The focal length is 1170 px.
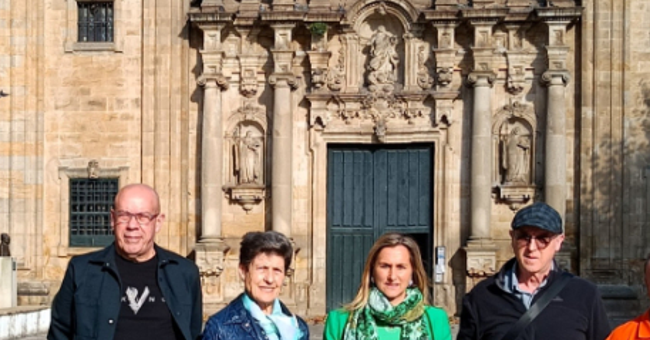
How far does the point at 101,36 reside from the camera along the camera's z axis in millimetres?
24916

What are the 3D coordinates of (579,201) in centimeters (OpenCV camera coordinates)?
(512, 64, 2344)

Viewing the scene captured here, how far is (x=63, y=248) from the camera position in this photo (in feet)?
79.9

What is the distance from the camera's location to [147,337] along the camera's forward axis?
14.6 feet

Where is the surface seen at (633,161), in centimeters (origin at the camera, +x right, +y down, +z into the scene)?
(620, -16, 2349)

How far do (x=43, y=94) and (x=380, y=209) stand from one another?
7408 mm

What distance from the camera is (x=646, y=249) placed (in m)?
23.6

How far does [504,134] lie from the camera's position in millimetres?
23520

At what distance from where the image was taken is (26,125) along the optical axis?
24245 millimetres

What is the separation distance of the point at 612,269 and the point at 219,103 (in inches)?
340

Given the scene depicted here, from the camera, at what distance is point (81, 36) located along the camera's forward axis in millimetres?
24917

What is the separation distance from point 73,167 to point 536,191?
961 centimetres

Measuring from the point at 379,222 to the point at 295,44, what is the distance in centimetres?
404

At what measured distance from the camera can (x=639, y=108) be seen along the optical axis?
2364 cm

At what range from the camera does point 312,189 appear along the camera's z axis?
24.1 metres

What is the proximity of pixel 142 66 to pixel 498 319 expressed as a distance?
20.6m

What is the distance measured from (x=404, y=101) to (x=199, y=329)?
773 inches

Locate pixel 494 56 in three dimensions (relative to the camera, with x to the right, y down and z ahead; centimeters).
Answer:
(339, -226, 2357)
